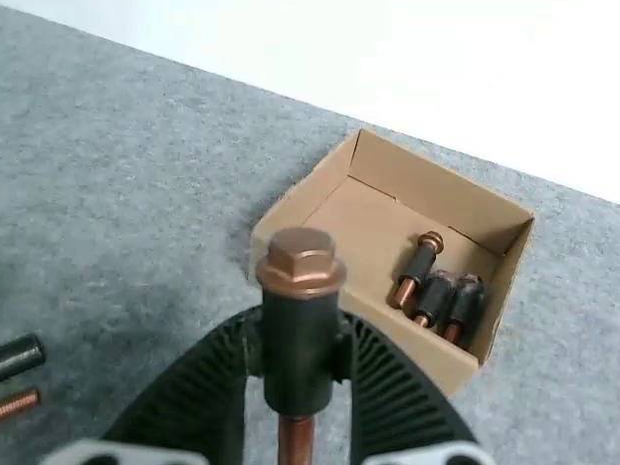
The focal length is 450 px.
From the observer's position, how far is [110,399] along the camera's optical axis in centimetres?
24.8

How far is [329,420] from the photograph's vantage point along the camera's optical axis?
259 mm

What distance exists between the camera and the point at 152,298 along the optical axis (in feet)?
0.966

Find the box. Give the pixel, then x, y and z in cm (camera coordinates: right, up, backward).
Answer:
[296, 215], at (-1.0, 1.3, -33.5)

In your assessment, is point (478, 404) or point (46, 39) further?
point (46, 39)

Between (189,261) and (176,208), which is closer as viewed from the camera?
(189,261)

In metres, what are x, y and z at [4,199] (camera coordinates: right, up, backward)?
(-0.218, 0.024, -0.329)

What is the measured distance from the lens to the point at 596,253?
0.396 meters

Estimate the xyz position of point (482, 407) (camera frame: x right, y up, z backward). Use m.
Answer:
(0.108, -0.110, -0.280)

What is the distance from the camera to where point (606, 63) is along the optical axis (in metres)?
0.372

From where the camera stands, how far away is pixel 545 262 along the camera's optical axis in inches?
14.86

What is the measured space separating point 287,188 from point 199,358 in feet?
0.974

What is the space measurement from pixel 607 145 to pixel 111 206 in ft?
1.444

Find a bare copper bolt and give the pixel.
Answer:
(14,404)

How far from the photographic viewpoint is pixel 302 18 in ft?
1.405

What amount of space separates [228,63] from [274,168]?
15.9cm

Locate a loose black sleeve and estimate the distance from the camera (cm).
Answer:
[14,357], 24.5 cm

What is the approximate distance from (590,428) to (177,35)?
50.4 centimetres

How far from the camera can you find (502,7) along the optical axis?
37.0cm

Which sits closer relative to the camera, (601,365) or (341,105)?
(601,365)
